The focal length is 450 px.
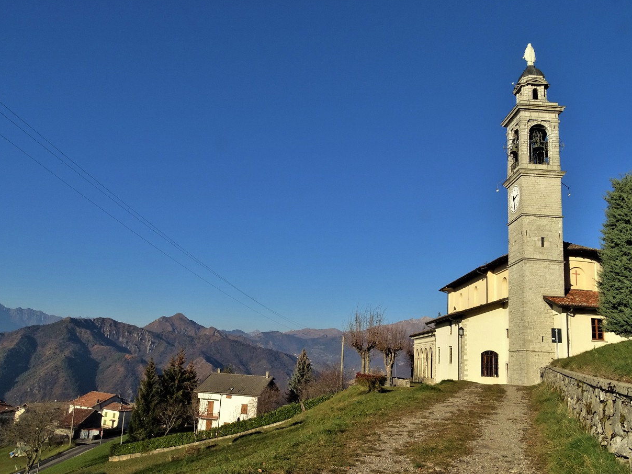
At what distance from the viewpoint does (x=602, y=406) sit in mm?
9445

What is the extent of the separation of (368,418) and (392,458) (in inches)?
237

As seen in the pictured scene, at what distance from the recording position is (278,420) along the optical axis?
110ft

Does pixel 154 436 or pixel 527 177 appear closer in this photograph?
pixel 527 177

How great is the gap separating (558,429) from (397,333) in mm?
42695

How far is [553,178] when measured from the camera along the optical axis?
30.9 meters

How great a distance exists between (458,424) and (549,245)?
1993cm

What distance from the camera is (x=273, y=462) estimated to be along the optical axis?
32.2ft

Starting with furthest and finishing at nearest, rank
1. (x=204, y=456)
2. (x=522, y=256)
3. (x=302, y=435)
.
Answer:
(x=522, y=256), (x=204, y=456), (x=302, y=435)

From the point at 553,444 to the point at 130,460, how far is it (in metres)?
32.9

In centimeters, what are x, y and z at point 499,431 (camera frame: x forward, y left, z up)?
(1306, -540, -573)

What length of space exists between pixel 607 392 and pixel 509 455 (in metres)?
2.62

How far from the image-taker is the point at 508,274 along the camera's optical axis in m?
32.5

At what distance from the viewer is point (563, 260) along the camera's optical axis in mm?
29730

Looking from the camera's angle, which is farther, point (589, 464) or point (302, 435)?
point (302, 435)

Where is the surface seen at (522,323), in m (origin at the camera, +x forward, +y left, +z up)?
(28.59, -13.19, -5.55)

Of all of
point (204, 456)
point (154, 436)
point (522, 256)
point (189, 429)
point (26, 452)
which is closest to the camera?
point (204, 456)

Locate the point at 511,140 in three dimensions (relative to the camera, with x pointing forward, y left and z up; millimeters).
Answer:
(33525, -14426, 7093)

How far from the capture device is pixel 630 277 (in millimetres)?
22506

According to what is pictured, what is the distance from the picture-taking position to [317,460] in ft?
32.8

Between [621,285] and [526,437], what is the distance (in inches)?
581

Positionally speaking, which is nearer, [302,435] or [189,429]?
[302,435]

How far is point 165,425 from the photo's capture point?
50.0 metres
